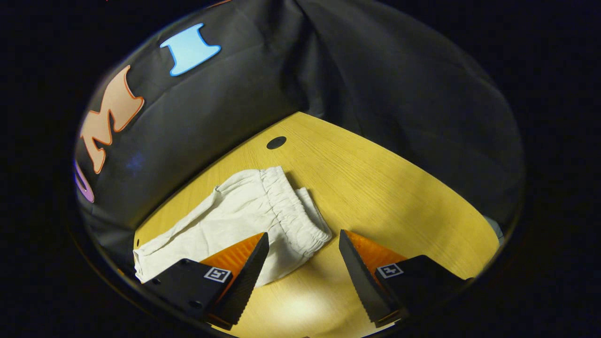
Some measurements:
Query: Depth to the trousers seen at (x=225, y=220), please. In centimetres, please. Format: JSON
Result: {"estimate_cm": 22.7}
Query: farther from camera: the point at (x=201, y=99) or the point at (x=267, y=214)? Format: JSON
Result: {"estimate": "point at (x=201, y=99)"}
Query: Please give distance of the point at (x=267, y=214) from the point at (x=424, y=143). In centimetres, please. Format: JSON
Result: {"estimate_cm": 50.6}
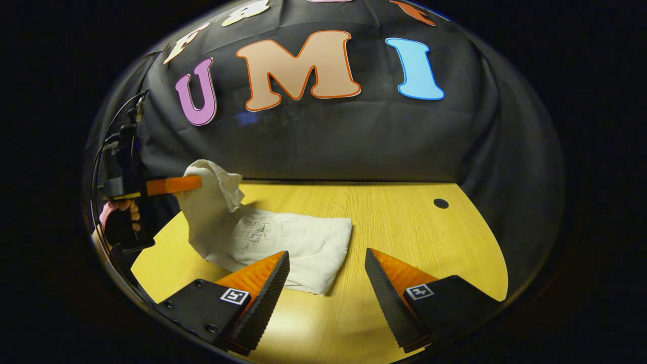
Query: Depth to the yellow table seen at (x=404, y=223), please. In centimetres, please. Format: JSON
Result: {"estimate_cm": 38.8}
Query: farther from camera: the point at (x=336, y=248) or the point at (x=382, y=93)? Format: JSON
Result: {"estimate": "point at (x=382, y=93)"}
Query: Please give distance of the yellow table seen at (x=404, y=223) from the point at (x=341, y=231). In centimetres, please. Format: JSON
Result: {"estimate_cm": 17.8}
